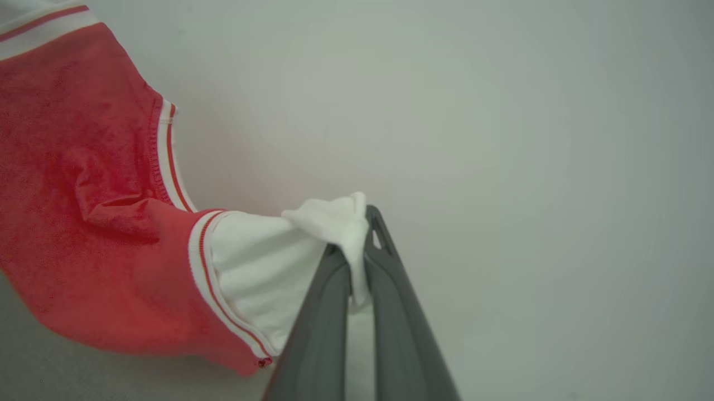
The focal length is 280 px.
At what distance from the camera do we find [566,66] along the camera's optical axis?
240 millimetres

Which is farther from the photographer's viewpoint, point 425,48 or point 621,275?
point 621,275

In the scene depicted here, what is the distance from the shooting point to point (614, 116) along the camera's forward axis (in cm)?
24.4

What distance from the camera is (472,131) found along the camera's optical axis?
0.932ft

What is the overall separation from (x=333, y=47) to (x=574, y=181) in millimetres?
288

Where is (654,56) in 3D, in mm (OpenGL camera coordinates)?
(262, 124, -222)

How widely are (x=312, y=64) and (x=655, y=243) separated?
0.421 metres

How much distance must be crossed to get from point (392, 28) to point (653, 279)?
1.303ft

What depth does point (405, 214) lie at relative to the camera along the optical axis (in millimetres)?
347

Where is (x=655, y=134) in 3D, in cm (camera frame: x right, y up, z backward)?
(28.0, 5.8, -23.9)

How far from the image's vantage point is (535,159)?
10.85 inches

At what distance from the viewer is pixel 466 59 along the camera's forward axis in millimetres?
258

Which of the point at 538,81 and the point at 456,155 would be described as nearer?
the point at 538,81

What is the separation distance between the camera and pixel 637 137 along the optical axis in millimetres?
244

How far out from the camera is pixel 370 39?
274mm

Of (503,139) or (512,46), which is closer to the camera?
(512,46)

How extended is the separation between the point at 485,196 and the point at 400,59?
17.8 cm

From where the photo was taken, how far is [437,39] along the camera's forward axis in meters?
0.258

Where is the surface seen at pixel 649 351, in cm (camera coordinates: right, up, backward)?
(37.4, -19.8, -31.9)

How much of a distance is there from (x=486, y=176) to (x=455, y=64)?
12.3 cm

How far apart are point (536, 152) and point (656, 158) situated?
0.355 ft
